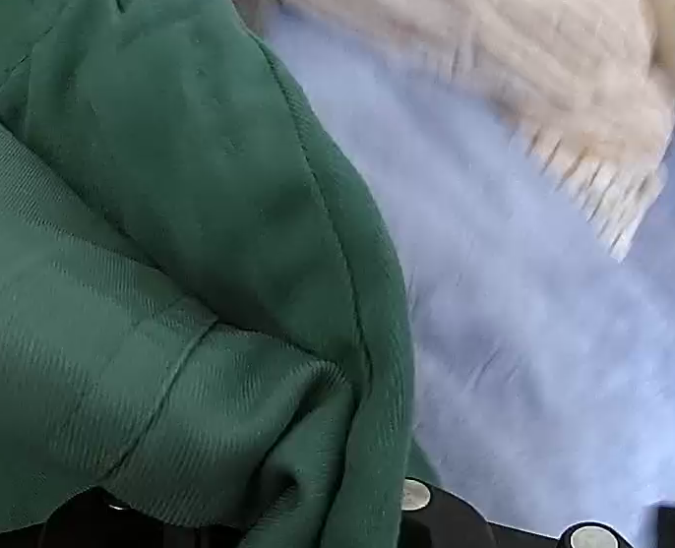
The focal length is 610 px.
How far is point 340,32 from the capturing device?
0.38 metres

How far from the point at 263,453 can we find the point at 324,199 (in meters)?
0.04

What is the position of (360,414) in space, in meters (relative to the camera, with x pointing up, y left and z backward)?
(-0.020, -0.003, -0.085)

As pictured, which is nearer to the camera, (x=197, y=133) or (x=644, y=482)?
(x=197, y=133)

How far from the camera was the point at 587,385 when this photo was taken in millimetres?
408

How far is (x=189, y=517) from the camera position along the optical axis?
0.08m

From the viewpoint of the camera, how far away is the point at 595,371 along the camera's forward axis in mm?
421

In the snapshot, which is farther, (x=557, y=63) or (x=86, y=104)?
(x=557, y=63)

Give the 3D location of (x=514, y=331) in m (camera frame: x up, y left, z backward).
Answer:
(-0.037, -0.112, -0.375)

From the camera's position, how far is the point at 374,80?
1.250 feet

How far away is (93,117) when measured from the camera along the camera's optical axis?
9.8 cm

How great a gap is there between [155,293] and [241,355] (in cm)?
1.6

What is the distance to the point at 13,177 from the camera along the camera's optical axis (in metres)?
0.09

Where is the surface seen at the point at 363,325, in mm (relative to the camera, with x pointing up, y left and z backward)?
(-7, -4, -88)

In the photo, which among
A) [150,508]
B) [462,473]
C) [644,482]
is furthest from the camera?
[644,482]

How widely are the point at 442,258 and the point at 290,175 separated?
27.1cm

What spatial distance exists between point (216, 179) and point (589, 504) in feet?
1.23

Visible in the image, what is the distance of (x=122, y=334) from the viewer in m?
0.08

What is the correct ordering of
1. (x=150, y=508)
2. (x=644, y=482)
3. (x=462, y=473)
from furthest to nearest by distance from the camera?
(x=644, y=482)
(x=462, y=473)
(x=150, y=508)

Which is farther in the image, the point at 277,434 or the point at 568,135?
the point at 568,135

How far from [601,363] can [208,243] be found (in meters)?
0.41

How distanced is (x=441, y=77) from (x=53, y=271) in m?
0.39

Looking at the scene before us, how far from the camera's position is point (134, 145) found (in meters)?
0.10
